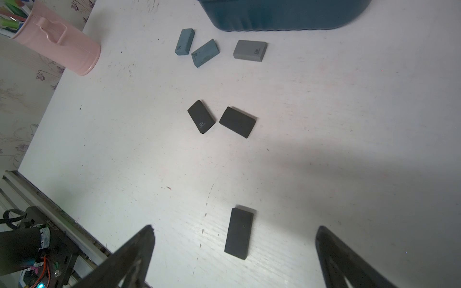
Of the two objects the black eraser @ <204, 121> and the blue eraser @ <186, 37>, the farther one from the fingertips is the blue eraser.
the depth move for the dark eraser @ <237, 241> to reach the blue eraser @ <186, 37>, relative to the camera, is farther
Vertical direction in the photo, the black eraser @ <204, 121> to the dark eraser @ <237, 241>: down.
